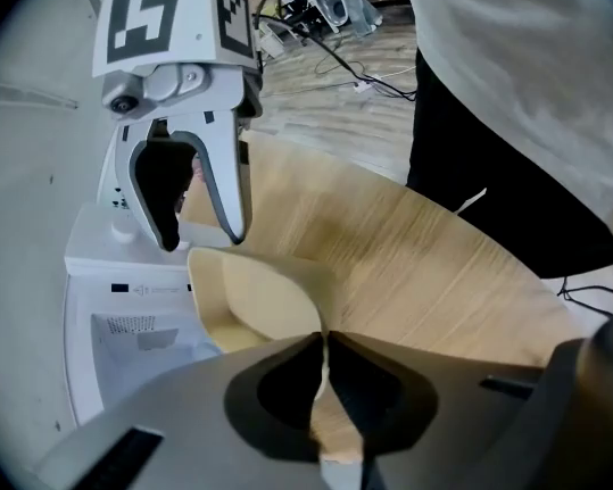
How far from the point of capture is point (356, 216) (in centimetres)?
18.8

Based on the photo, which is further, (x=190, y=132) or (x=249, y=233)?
(x=249, y=233)

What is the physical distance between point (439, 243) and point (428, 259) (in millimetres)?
20

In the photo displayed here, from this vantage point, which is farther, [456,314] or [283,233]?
[283,233]

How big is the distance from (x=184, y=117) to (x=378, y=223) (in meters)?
0.190

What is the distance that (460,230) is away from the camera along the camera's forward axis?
0.438ft

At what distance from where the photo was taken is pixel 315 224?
21.4 centimetres

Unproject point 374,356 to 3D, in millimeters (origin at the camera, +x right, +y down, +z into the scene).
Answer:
(32, 54, 69)

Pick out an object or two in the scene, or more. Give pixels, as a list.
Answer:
- microwave [129,332]
- container [255,298]

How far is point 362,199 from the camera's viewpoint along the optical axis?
0.616 ft

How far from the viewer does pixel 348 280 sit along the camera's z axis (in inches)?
7.17

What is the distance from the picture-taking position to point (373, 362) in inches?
2.53

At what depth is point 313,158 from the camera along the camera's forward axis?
236mm

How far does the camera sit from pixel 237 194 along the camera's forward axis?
4.33 inches

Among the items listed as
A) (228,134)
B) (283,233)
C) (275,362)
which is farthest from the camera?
(283,233)

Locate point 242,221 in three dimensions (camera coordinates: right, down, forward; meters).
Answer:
(-0.046, -0.017, 0.119)

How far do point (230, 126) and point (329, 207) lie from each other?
0.143 m

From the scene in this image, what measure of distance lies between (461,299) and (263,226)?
10.69 inches
